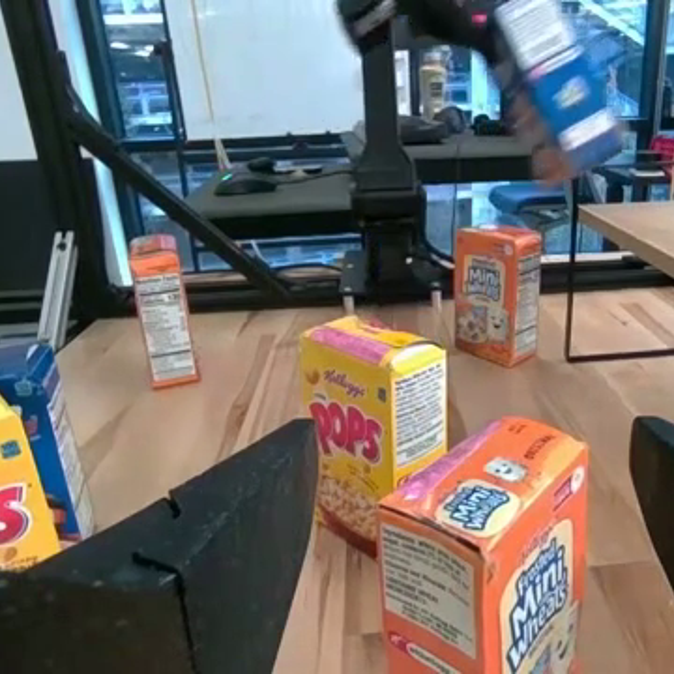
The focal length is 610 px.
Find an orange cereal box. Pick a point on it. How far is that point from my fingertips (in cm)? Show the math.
Where the fingertips would meet: pixel (482, 441), depth ~ 10.9 cm
Orange cereal box: pixel (156, 264), depth ~ 51.3 cm
Ahead = object depth - fingertip depth = 51.3 - 10.9 = 40.4 cm
Right of the fingertips ~ -23.7 cm
Down from the fingertips ~ -8.1 cm
Distance = sqrt(ahead**2 + right**2 + down**2) = sqrt(40.4**2 + (-23.7)**2 + (-8.1)**2) = 47.5 cm
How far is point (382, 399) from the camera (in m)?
0.296
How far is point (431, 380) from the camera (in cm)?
30.7
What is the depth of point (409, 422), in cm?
30.4
